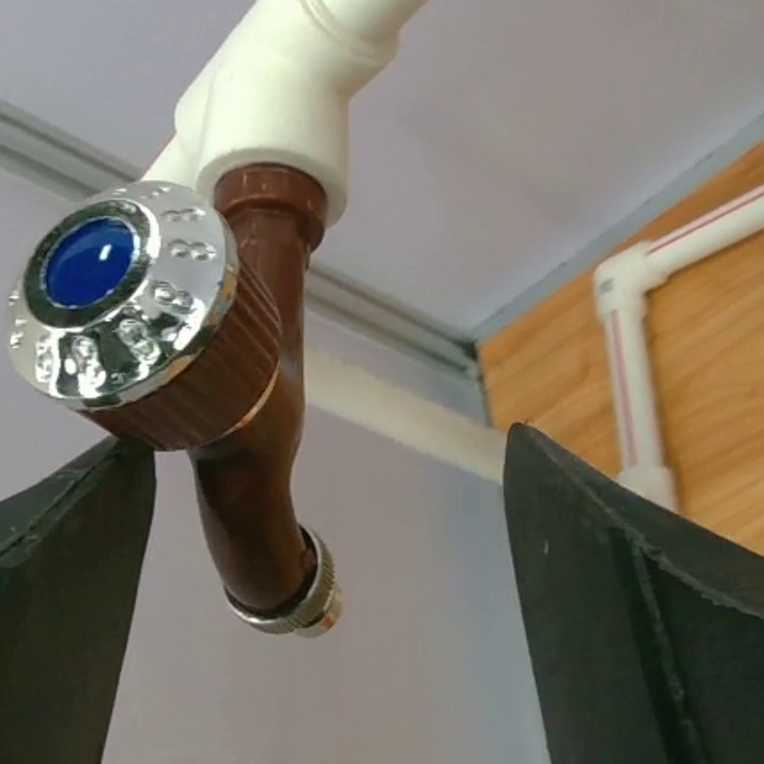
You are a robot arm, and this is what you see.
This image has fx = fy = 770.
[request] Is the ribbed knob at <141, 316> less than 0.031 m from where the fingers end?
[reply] Nope
